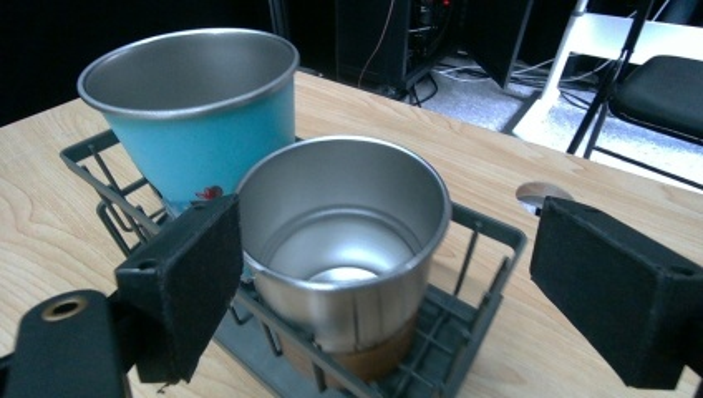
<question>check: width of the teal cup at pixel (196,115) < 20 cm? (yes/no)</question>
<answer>yes</answer>
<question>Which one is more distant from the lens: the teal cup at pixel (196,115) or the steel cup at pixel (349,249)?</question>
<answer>steel cup</answer>
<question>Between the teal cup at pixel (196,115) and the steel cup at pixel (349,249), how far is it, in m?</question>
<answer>0.099</answer>
